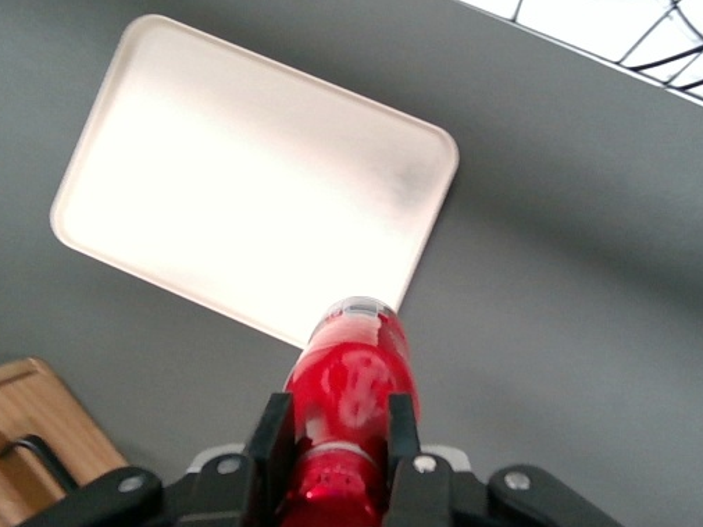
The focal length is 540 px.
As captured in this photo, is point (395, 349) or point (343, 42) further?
point (343, 42)

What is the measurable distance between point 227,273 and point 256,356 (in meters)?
0.094

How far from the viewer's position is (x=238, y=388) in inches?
22.80

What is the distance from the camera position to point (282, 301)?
22.52 inches

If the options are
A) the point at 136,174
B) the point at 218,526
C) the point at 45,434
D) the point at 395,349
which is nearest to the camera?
the point at 218,526

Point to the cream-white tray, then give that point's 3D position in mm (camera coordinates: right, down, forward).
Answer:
(249,177), at (-108, -92, 570)

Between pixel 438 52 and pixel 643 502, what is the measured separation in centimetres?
51.9

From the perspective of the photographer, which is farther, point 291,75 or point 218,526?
point 291,75

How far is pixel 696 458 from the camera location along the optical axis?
0.552m

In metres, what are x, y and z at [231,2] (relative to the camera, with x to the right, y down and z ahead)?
(-0.129, -0.281, 0.564)

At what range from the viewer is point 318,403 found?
15.3 centimetres

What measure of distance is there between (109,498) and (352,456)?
0.053 meters

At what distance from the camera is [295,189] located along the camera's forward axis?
56.7 centimetres

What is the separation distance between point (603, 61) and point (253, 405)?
1.703 ft

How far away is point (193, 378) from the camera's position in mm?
582

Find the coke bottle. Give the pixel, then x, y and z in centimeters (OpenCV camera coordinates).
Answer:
(353,371), at (0.1, 3.2, 16.2)

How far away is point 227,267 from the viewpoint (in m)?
0.575

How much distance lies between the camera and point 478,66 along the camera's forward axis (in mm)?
551

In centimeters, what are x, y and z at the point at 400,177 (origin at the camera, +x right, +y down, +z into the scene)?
(5.2, -9.1, 55.9)
